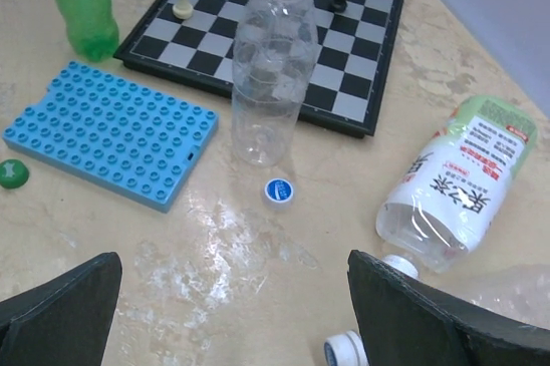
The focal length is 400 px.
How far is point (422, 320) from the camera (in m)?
0.090
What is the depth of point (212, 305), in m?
0.349
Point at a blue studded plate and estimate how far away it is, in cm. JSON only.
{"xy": [133, 139], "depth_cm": 40.8}
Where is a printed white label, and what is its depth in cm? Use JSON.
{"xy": [460, 177], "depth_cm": 34.1}
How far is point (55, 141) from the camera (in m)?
0.399
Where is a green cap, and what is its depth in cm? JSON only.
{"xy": [11, 172], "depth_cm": 38.6}
